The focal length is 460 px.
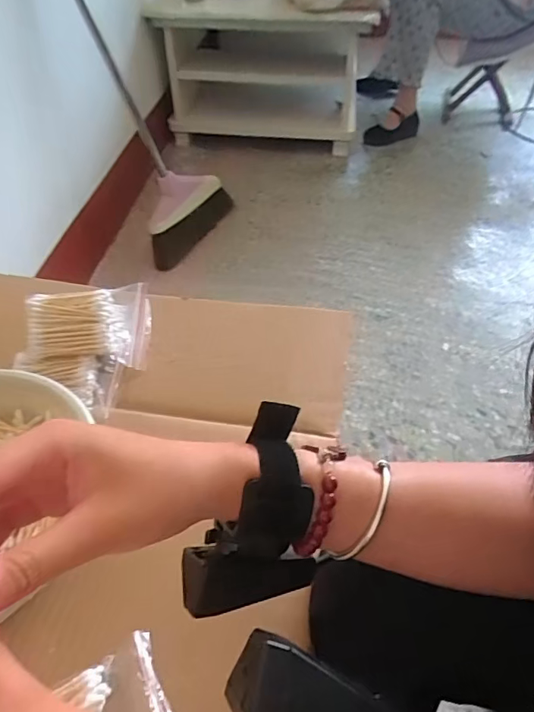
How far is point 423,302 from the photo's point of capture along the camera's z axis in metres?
1.168

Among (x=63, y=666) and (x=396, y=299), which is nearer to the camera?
(x=63, y=666)

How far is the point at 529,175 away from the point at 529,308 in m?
0.739

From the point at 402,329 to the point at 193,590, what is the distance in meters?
0.951

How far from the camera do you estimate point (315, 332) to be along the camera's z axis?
47.2 cm

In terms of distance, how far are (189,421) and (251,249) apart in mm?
981

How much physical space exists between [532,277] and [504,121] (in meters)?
1.030

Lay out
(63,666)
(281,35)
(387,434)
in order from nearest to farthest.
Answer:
(63,666) < (387,434) < (281,35)

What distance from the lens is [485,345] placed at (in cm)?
107.1

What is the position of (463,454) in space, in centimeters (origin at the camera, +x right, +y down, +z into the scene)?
(37.3, 18.7, 88.9)

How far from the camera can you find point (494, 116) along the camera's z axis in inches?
75.36

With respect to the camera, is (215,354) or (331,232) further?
(331,232)

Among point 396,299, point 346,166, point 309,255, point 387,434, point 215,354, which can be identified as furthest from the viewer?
point 346,166

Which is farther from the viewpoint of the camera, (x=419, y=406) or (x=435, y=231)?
(x=435, y=231)

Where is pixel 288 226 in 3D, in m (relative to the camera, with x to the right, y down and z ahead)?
(0.065, -0.392, 1.390)

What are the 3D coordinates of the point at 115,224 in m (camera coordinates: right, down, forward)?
(-0.468, -0.407, 1.420)

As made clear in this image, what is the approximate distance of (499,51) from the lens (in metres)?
1.609

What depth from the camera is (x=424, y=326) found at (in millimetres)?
1118

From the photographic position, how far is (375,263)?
4.173ft

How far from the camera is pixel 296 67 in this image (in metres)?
1.621

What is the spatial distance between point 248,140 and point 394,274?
86.3cm

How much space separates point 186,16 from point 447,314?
1.176 m

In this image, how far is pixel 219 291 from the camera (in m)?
1.233
